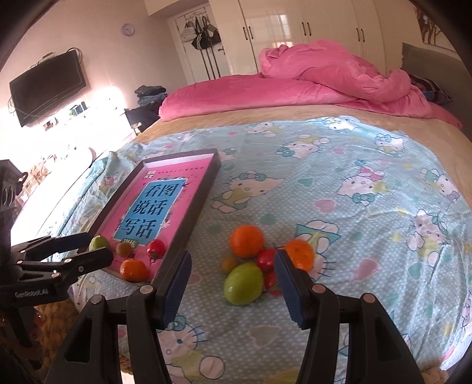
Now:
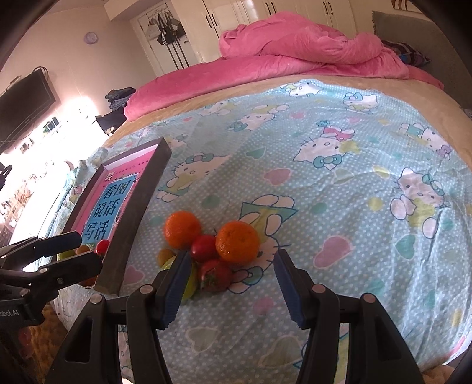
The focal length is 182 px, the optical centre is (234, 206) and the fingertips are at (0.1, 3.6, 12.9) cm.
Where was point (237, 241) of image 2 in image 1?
[303, 256]
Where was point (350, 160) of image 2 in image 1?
[380, 200]
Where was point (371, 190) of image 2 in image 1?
[394, 226]
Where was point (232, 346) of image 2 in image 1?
[291, 339]
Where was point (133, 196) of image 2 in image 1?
[192, 202]
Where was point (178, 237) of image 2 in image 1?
[247, 248]
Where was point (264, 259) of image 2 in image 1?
[315, 272]
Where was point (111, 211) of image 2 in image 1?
[158, 211]
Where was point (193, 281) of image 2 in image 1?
[260, 287]
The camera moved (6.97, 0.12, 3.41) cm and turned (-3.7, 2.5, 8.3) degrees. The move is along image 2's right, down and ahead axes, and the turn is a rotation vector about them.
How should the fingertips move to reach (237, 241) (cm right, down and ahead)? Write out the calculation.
Match in image 1: (303, 256)
Lens distortion: too large to triangulate
Depth by eye ≈ 15.5 cm
Right of the camera = (x − centre x) × depth / focal length = (237 − 234) × 15.5 / 182 = 0.3 cm
Down from the camera = (y − centre y) × depth / focal length = (241 − 206) × 15.5 / 182 = 3.0 cm
From the fingertips = (right, down, depth) − fingertips = (0.3, 3.0, 15.5) − (0.1, 3.6, 12.9) = (0.2, -0.6, 2.6) cm
Would closing now pinch that exact spot? no
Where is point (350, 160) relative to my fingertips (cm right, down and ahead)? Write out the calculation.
Match in image 1: (380, 200)
Lens distortion: too large to triangulate
Depth by eye ≈ 19.7 cm
Right of the camera ≈ 15.2 cm
Down from the camera ≈ -6.0 cm
From the fingertips = (right, down, depth) − fingertips = (15.2, -6.0, 19.7) − (0.1, 3.6, 12.9) = (15.1, -9.6, 6.8) cm
Would closing now pinch that exact spot? no
